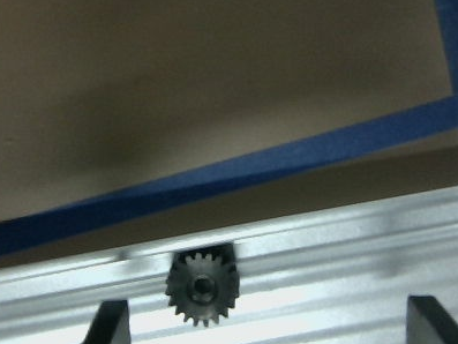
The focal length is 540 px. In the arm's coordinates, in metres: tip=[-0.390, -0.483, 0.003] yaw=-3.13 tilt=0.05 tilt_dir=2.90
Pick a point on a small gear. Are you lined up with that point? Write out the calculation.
Small gear: at (202, 291)
Going straight down, the gripper lands at: (262, 306)
Offset right in the image ≈ -0.018 m
Offset up in the image ≈ 0.010 m
Image right, in the arm's axes = (cos(yaw), sin(yaw)) = (cos(-3.13), sin(-3.13)) = (-1.000, -0.012)
Image up, in the arm's axes = (-sin(yaw), cos(yaw)) = (0.012, -1.000)
Move = offset right × image right + offset up × image up = -0.018 × (-1.000, -0.012) + 0.010 × (0.012, -1.000) = (0.018, -0.010) m
Target = tip + move = (-0.390, -0.483) + (0.018, -0.010) = (-0.372, -0.493) m
Distance to move = √(0.018² + (-0.010)²) = 0.021 m
Lined up (within 0.02 m)? 0.021 ≥ 0.02, so no
